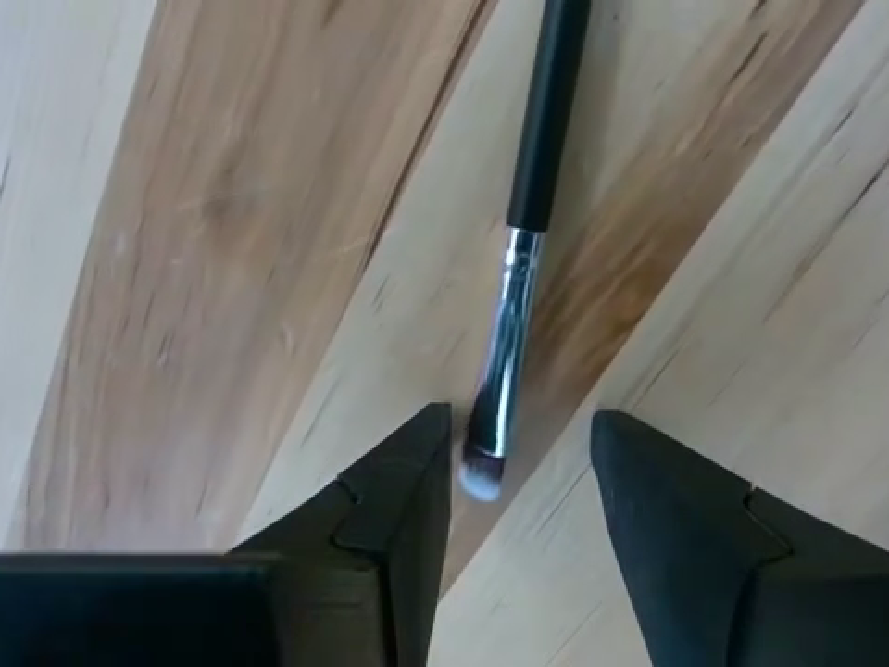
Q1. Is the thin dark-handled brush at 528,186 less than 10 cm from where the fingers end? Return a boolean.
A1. True

